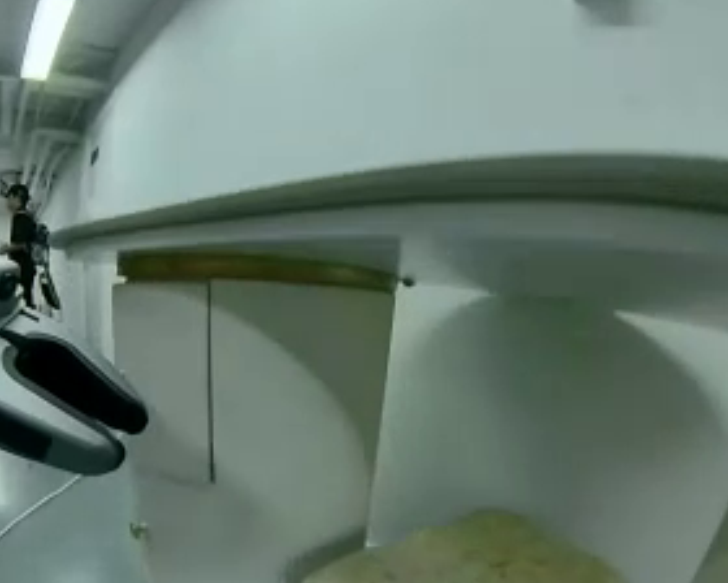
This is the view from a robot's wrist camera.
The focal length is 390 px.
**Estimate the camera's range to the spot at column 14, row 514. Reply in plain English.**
The depth of the spot at column 14, row 514 is 32.1 inches.

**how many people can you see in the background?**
just one

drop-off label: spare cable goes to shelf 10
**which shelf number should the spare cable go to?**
shelf 10

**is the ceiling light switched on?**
yes, it's on

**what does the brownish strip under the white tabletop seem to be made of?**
it looks like it's made of wood.

